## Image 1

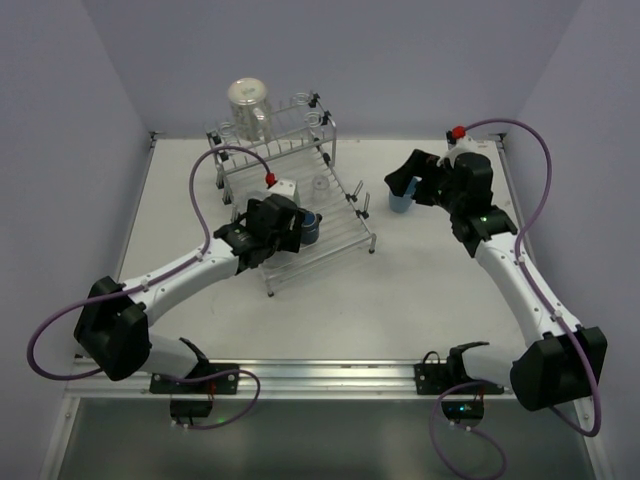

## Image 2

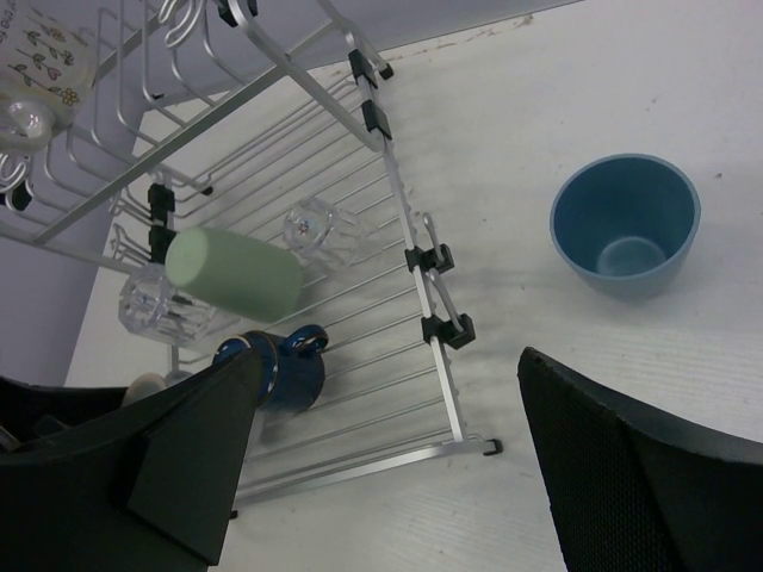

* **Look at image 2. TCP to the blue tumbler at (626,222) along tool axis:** 176 millimeters
